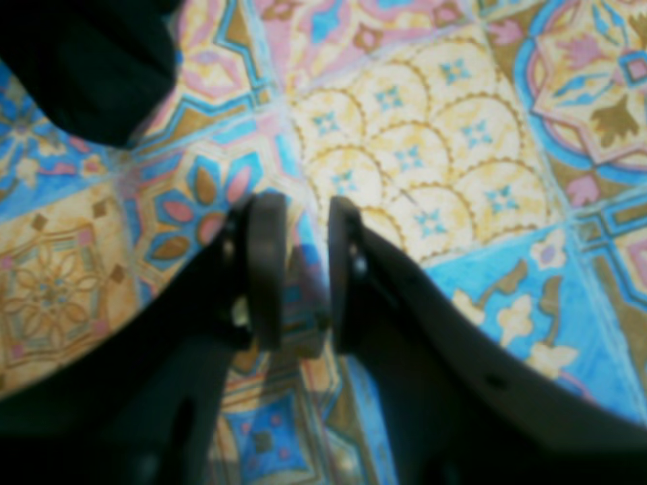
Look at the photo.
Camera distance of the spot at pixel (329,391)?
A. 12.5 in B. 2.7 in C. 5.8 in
C.
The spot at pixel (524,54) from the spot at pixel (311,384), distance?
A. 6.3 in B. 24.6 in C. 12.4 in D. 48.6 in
A.
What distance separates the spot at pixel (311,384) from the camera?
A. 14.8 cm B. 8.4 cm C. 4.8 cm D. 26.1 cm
A.
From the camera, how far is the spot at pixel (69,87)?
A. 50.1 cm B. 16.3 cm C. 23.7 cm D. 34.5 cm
B.
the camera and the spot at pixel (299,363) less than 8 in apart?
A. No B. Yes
B.
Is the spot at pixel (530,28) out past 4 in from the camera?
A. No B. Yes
B.
